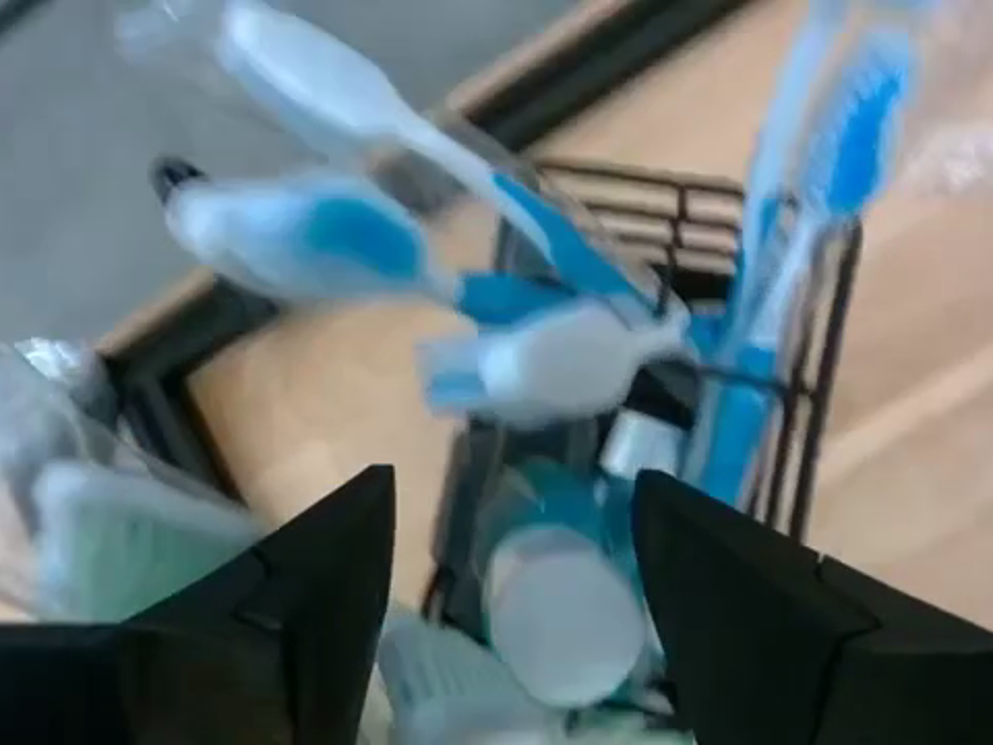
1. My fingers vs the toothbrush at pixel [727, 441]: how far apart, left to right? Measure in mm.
52 to the right
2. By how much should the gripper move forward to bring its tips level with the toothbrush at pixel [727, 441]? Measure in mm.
40
